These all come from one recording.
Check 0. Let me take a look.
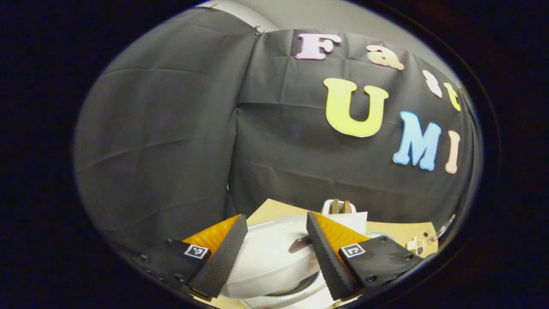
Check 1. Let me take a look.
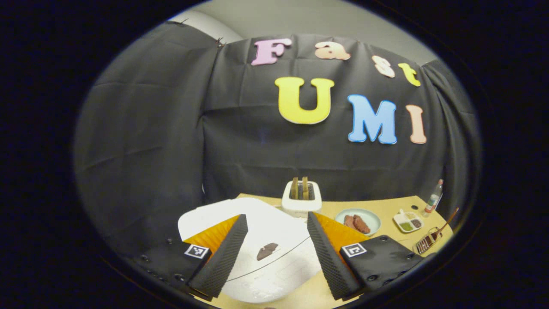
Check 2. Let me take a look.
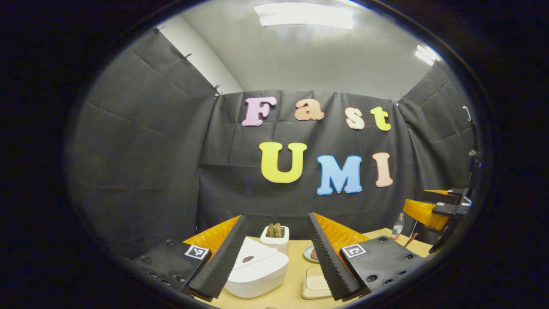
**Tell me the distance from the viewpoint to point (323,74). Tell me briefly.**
Approximately 210.8 cm.

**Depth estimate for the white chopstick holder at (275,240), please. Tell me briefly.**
Roughly 51.7 cm from the viewpoint.

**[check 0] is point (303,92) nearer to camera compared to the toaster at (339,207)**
No.

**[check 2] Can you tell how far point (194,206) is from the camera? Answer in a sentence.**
It's about 95.2 cm away.

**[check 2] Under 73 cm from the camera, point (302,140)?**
No.

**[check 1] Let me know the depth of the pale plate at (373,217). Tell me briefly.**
About 44.6 cm.

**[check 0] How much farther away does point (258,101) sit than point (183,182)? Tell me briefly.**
By about 15.0 cm.

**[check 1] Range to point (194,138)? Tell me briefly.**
84.2 cm from the camera.

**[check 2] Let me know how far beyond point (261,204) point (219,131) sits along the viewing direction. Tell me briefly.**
About 25.3 cm.

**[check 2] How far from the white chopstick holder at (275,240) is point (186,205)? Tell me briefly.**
80.0 cm

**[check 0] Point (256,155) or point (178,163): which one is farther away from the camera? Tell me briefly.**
Probably point (256,155).

